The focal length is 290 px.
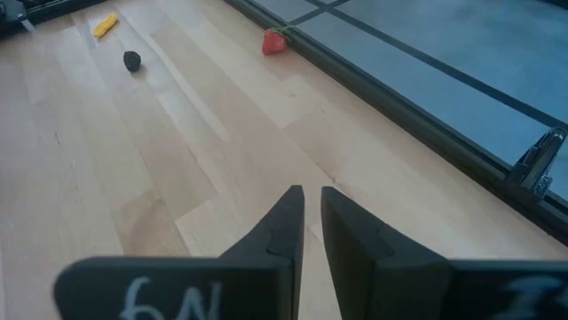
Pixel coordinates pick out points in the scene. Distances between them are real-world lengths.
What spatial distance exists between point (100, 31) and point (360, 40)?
5.484 ft

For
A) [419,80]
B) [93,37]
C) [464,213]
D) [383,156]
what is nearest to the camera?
[464,213]

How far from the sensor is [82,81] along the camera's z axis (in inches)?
16.15

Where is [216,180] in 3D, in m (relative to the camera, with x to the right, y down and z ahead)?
(-0.065, 0.020, 0.285)

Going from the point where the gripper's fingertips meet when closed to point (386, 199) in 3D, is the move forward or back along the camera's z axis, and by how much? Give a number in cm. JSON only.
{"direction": "forward", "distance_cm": 14.7}

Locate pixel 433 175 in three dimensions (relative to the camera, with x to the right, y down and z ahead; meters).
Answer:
(0.139, 0.015, 0.267)

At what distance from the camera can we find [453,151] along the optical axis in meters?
0.27

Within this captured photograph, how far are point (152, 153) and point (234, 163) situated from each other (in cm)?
9.5

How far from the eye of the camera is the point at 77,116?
1.192 feet

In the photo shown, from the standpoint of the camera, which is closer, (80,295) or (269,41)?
(80,295)

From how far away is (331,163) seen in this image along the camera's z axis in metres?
0.29

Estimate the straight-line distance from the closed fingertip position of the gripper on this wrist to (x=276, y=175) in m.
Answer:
0.17

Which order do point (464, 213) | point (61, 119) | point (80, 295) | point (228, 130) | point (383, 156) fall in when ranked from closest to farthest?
point (80, 295) < point (464, 213) < point (383, 156) < point (228, 130) < point (61, 119)

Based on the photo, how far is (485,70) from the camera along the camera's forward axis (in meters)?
1.59

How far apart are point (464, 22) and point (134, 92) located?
2229 mm

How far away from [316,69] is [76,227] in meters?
0.32

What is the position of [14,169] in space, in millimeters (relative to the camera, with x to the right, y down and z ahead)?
(-294, 11, 315)

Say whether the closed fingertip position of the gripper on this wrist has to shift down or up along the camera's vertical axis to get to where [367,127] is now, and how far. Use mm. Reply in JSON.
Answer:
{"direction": "up", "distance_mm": 53}

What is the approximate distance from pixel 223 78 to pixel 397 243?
36.0 centimetres

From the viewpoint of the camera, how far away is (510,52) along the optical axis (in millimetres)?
1681

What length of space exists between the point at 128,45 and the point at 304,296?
45.7 cm

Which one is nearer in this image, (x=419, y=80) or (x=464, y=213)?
(x=464, y=213)

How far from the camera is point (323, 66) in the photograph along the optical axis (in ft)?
1.23

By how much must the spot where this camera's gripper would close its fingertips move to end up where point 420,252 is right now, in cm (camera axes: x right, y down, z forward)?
(2.0, 0.2, -4.5)

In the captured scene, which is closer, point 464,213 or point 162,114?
point 464,213

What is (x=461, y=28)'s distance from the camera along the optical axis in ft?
6.15

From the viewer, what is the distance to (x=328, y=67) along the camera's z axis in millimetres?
368
